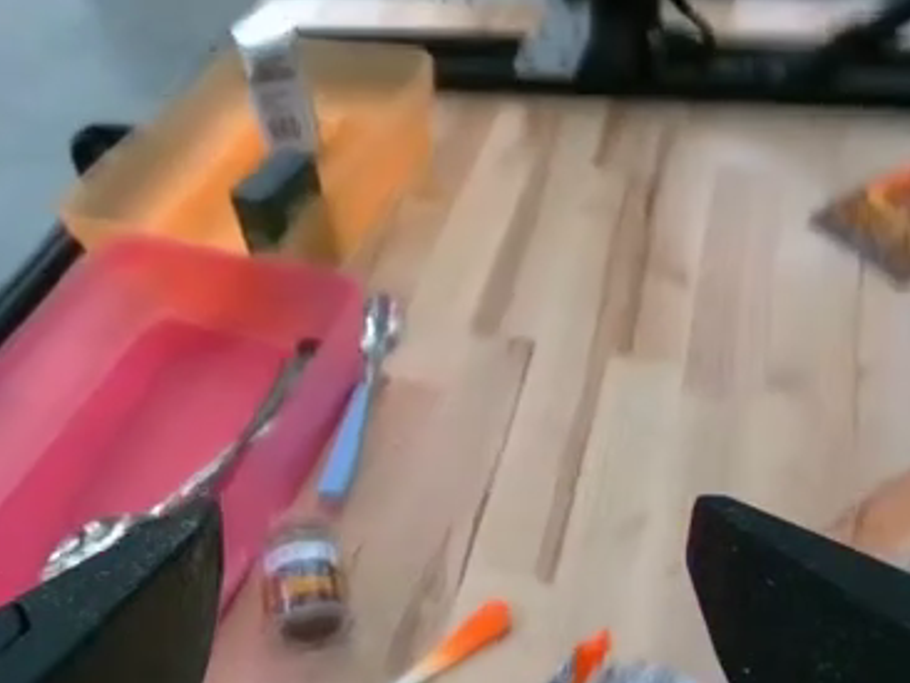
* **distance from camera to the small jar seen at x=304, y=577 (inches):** 14
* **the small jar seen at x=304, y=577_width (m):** 0.04
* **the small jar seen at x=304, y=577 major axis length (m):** 0.06
